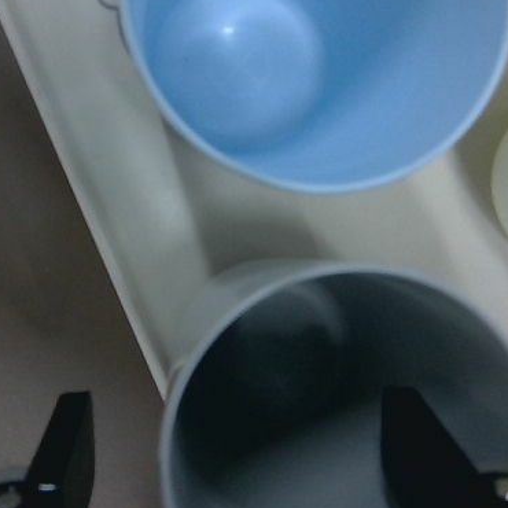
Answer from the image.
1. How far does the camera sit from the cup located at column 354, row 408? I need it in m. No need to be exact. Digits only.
0.19
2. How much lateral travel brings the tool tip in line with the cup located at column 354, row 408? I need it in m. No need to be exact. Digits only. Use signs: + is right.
+0.04
